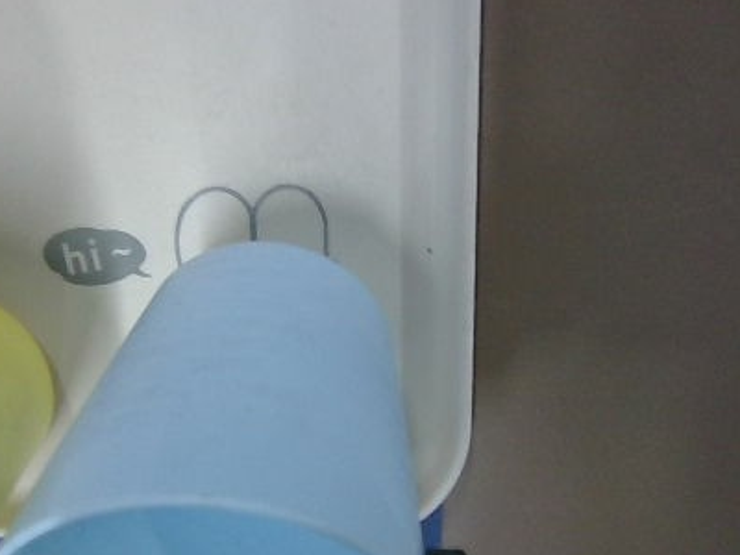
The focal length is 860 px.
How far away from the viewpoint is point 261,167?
0.231 m

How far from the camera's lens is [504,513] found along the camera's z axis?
0.829 ft

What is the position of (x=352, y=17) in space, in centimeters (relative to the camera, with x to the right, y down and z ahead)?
(-0.5, -6.6, 22.1)

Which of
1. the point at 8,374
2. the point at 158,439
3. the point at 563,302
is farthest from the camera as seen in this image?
the point at 563,302

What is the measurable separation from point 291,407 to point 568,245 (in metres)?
0.118

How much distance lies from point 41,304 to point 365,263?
0.305 feet

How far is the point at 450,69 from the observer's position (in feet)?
0.724

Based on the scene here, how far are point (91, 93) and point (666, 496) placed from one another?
197 millimetres

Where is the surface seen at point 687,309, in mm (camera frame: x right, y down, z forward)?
(87, 9, 237)

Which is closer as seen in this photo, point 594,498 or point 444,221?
point 444,221

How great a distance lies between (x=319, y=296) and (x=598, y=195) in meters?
0.092

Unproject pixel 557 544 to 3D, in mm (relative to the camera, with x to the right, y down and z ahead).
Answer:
(56, 80, 254)

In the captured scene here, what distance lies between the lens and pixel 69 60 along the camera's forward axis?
0.227 metres

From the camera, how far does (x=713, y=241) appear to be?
232 millimetres

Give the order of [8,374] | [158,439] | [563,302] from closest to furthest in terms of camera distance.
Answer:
[158,439] → [8,374] → [563,302]

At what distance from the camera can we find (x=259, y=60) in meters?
0.225

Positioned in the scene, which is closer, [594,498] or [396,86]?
[396,86]

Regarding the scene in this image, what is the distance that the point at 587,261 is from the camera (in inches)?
9.25

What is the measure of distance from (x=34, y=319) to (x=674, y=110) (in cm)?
18.4

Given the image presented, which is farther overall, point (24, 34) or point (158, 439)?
point (24, 34)

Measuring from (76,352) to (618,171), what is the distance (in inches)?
6.27

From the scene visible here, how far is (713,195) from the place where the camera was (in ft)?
0.752

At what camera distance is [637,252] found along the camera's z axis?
0.234 metres
